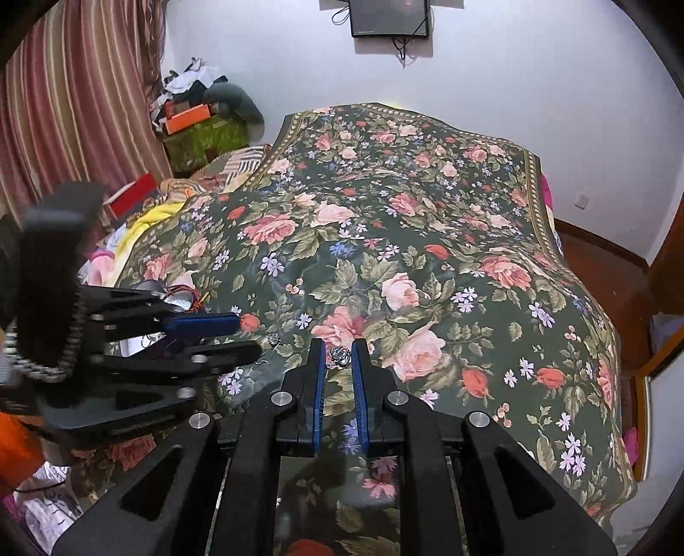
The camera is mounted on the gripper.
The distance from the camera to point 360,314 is 22.3cm.
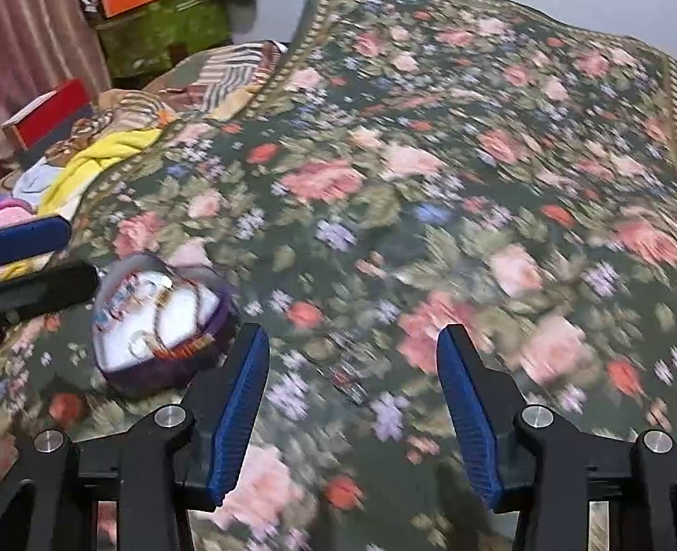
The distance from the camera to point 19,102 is 130.5cm.
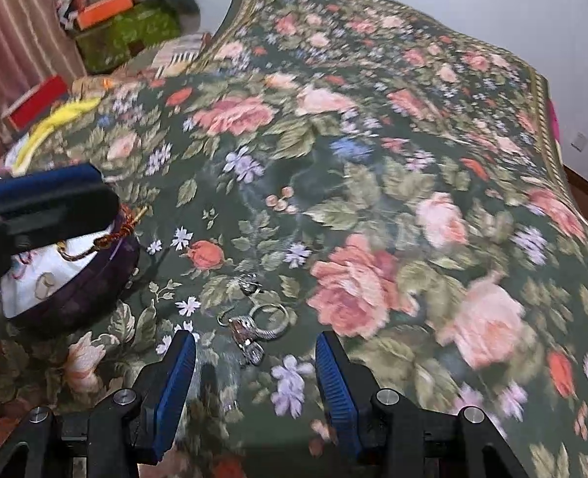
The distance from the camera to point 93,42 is 108.6cm.
